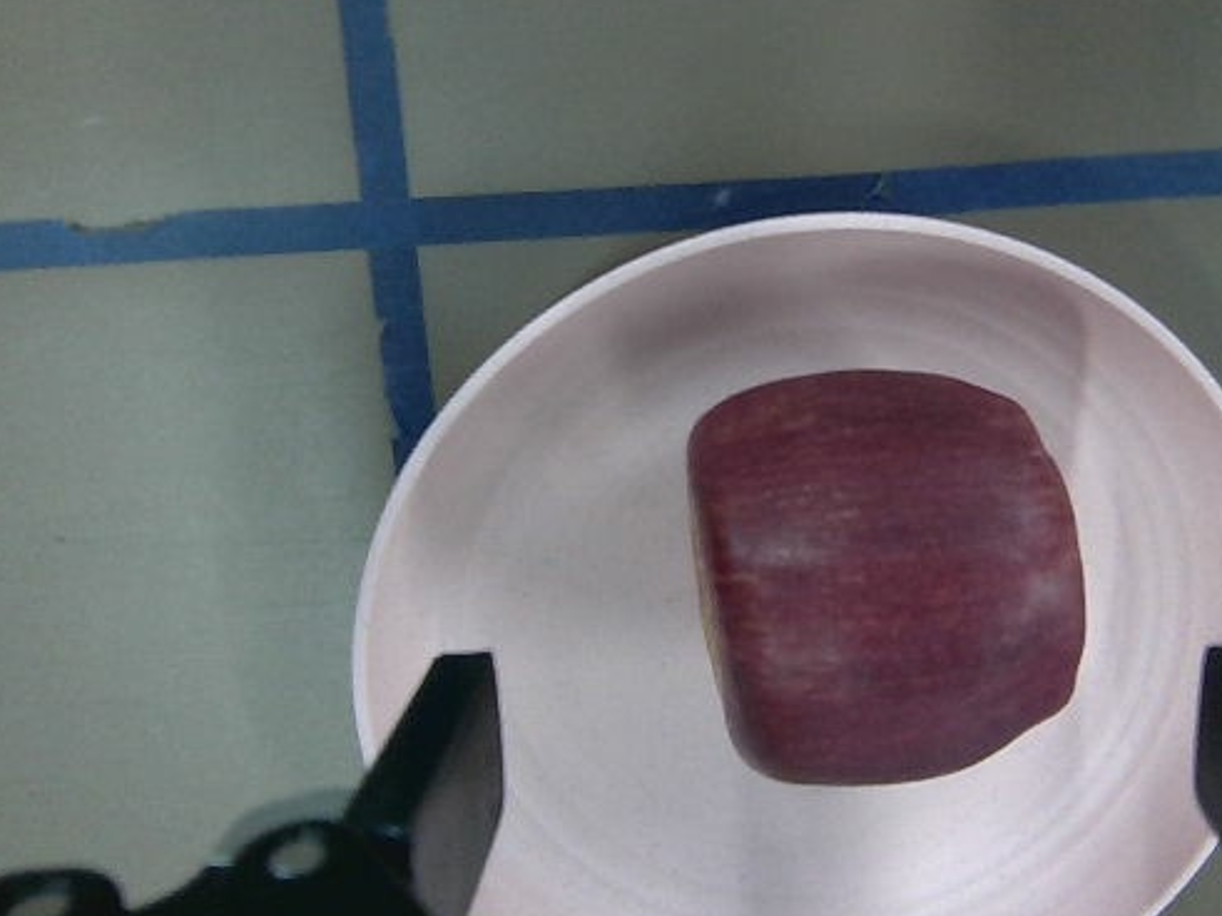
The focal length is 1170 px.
Prompt: The apple less wide than 0.1 m? (yes/no)
Response: Yes.

Prompt: How far is the apple from me, looking through this camera? Give it in m.
Response: 0.184 m.

